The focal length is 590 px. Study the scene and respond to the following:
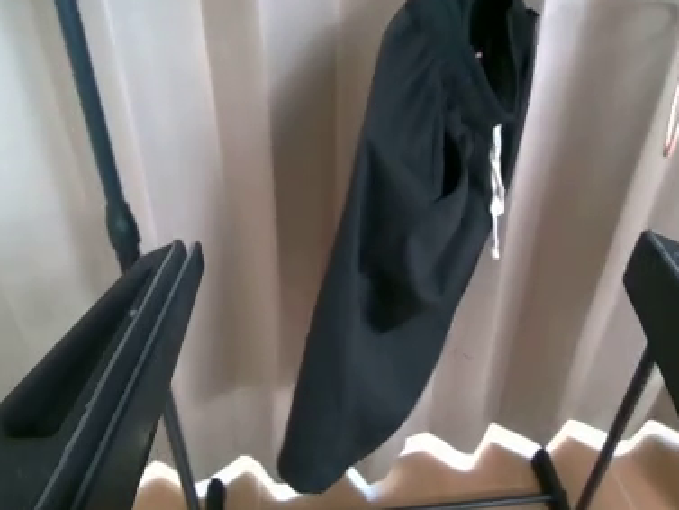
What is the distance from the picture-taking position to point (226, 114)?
2.801 feet

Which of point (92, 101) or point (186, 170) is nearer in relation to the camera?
point (92, 101)

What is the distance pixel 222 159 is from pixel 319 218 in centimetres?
18.0

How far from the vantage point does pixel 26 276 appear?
1.009m

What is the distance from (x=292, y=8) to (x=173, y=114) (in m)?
0.223

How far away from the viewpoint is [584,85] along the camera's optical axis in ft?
2.929

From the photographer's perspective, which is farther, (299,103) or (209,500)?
(209,500)

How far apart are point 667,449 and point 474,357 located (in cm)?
70.6

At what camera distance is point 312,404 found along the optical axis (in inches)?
24.01

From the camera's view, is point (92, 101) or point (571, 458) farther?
point (571, 458)

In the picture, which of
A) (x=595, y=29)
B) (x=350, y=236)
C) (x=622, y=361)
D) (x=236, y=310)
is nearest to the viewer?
(x=350, y=236)

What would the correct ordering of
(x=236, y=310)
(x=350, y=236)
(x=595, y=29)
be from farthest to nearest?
(x=236, y=310) → (x=595, y=29) → (x=350, y=236)

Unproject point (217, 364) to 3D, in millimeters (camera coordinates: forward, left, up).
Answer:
(1146, 238, -213)

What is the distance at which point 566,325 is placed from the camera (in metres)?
1.186

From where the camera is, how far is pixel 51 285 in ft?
3.354

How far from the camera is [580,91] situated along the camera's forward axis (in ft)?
2.945

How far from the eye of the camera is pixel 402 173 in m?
0.538

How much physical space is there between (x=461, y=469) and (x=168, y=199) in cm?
96.7

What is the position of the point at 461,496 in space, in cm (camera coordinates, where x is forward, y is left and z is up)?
(136.1, -28.7, -57.1)

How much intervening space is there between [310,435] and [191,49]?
520mm

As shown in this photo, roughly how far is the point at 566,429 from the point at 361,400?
919 millimetres

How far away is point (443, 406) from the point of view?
4.335ft

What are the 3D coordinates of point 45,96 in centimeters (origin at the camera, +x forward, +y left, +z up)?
(83.2, 40.0, 21.5)
